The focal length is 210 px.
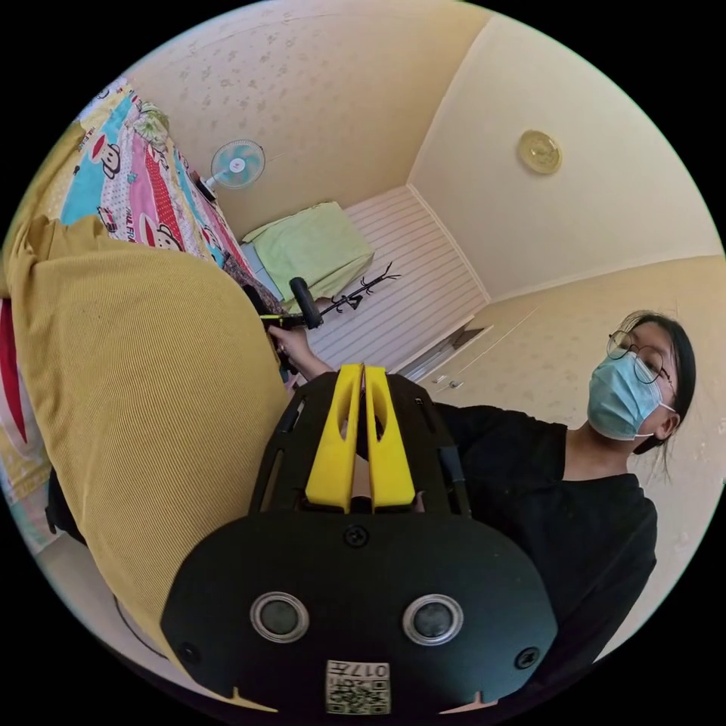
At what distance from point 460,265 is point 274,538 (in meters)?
3.183

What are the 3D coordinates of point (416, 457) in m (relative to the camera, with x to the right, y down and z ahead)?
(0.019, 0.031, 0.073)

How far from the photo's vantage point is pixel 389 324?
244.7 cm

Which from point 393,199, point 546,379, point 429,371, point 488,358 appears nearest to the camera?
point 546,379

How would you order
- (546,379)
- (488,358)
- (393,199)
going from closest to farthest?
(546,379) → (488,358) → (393,199)

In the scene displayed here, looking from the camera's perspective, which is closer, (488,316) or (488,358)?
(488,358)

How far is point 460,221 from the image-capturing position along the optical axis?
2.112 m

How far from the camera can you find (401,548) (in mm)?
43

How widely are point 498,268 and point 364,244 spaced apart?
161.4 centimetres

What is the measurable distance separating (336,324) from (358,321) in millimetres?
245

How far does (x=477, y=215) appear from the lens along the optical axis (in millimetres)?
1808

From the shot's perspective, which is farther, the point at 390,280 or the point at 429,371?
the point at 390,280

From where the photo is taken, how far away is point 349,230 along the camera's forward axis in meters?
2.008

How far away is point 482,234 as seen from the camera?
76.77 inches

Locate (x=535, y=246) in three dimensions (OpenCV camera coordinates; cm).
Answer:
(161.7, -118.0, 141.2)

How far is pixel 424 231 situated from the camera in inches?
95.24

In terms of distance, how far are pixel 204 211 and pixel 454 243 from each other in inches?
112.62

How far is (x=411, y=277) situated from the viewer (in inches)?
96.03

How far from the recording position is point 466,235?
2181 millimetres

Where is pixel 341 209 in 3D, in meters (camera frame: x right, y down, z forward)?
(-0.264, -1.813, 1.990)

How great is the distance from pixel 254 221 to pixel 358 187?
1272 millimetres

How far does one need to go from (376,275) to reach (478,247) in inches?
53.33

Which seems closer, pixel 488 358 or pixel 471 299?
pixel 488 358
